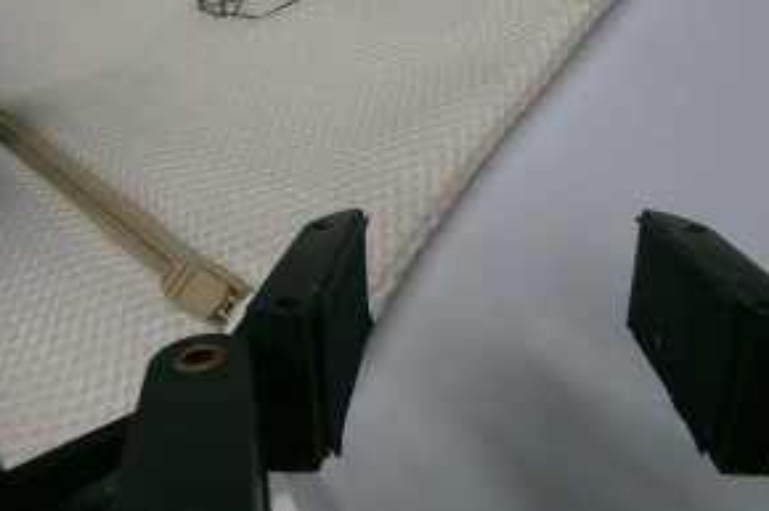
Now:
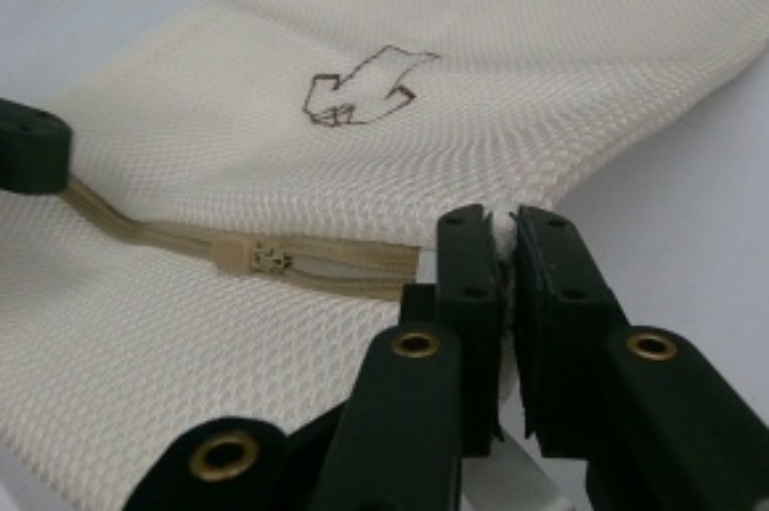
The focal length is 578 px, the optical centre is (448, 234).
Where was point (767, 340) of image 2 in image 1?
out of view
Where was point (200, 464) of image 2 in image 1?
on the gripper
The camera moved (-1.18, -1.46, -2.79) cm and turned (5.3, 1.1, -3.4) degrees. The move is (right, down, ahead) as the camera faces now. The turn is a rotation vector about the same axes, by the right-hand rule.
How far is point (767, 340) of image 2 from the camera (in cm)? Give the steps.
In image 1: out of view, so can't triangulate
Estimated depth: about 17.0 cm
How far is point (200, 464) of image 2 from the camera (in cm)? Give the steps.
In image 1: it moves with the camera, so can't triangulate
Estimated depth: about 5.6 cm
